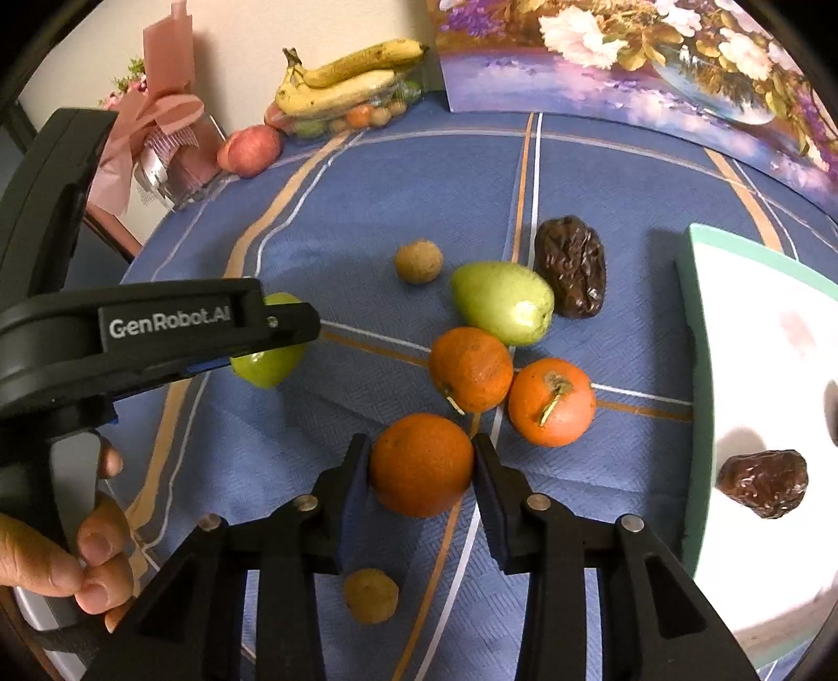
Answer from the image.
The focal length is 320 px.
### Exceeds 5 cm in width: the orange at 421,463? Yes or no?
No

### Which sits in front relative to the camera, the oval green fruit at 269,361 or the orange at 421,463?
The orange, by the look of it.

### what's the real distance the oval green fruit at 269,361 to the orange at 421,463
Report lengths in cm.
Around 8.5 cm, point to point.

